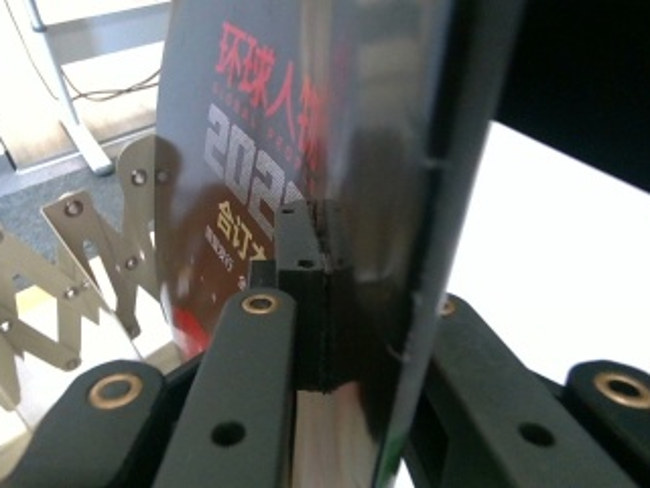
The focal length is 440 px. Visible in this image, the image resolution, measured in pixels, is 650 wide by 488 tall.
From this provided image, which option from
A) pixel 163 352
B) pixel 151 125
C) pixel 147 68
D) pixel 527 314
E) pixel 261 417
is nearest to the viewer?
pixel 261 417

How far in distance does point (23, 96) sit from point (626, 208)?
7.360 ft

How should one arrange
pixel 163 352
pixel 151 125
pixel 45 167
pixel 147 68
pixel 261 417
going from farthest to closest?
pixel 147 68, pixel 151 125, pixel 45 167, pixel 163 352, pixel 261 417

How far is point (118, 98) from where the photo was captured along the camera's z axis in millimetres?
1907

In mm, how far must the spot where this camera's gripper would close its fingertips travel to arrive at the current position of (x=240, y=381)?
57

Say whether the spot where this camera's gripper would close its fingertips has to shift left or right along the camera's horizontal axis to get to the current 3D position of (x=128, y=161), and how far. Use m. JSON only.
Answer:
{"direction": "left", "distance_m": 0.109}

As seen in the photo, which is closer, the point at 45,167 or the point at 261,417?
the point at 261,417

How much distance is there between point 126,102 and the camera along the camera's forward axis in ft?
6.176

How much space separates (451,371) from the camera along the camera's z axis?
0.205ft

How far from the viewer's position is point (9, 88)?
1.826m

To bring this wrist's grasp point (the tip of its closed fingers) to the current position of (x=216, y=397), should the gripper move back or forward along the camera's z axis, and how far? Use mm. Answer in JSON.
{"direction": "back", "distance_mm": 56}

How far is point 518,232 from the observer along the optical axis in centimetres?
44.3

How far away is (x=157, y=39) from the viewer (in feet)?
5.596

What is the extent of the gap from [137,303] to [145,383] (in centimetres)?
24.8

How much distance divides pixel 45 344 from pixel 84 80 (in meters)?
2.178

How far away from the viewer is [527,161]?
1.745ft

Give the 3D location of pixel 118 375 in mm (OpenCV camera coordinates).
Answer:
(-30, 19, 62)

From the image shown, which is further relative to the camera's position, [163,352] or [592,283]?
[592,283]

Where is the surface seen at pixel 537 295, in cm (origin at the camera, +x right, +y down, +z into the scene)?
(18.0, 4.4, 38.7)

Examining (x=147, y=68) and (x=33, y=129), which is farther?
(x=147, y=68)

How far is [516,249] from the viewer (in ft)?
1.398

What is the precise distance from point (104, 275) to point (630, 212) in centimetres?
50.0

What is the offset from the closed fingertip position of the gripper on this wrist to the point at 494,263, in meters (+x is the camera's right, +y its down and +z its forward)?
(0.151, 0.016, 0.300)

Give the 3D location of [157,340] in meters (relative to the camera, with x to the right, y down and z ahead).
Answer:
(-0.125, 0.072, 0.319)

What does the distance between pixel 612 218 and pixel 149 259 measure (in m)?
0.447

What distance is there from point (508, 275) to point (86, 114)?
6.274 feet

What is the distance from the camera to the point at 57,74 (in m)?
1.525
